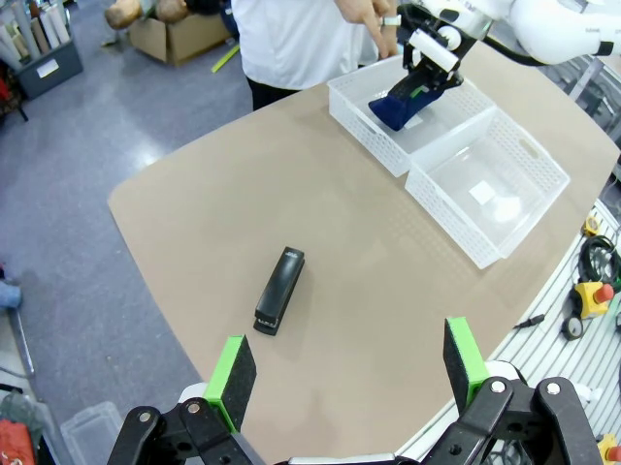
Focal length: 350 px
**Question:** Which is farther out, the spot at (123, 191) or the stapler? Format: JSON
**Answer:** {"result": "spot at (123, 191)"}

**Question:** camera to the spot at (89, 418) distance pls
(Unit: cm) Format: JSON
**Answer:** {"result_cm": 109.8}

